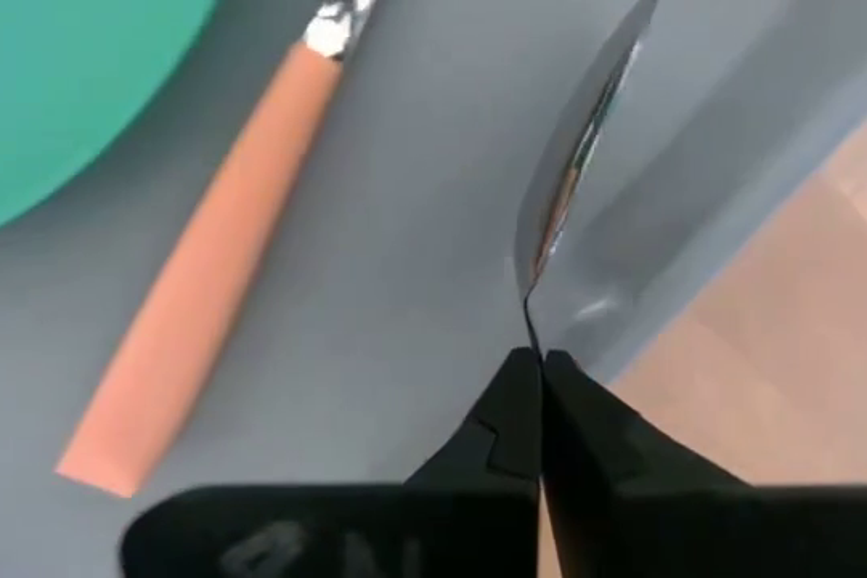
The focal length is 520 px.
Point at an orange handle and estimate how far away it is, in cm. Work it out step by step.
Location: (159, 370)
Endpoints: (97, 486), (325, 58)
Size in pixels = √((325 − 97)² + (486 − 58)²) = 485 px
Real size ≈ 11.4 cm
Distance from the camera = focal length × real size / size in pixels = 520 × 11.4 / 485 = 12.2 cm
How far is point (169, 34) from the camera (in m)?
0.098
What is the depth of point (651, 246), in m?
0.134
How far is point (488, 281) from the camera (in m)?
0.133
